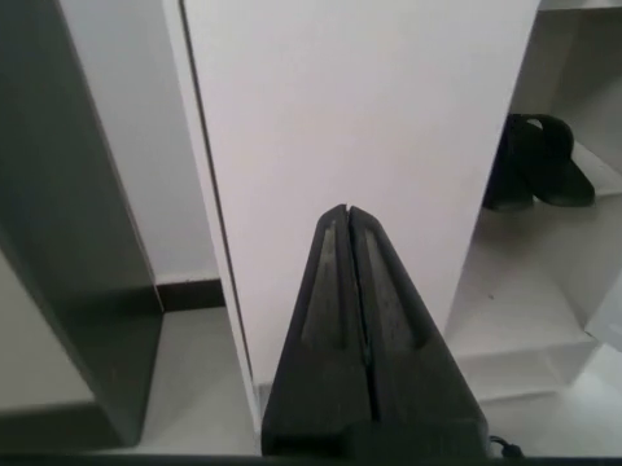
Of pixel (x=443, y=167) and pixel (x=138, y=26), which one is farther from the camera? My answer is pixel (x=138, y=26).
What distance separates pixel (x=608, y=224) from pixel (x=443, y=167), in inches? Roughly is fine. Approximately 13 inches.
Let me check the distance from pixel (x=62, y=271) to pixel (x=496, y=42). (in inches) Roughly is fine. The distance is about 19 inches.
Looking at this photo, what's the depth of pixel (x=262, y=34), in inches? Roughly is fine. The camera is 12 inches from pixel (x=262, y=34).
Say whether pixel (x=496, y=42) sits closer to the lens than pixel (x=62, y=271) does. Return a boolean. true
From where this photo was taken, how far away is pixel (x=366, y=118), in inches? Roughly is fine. 14 inches from the camera.
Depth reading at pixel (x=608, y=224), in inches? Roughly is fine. Estimated at 22 inches.
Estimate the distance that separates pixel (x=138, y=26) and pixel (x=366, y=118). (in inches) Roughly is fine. I get 14 inches.
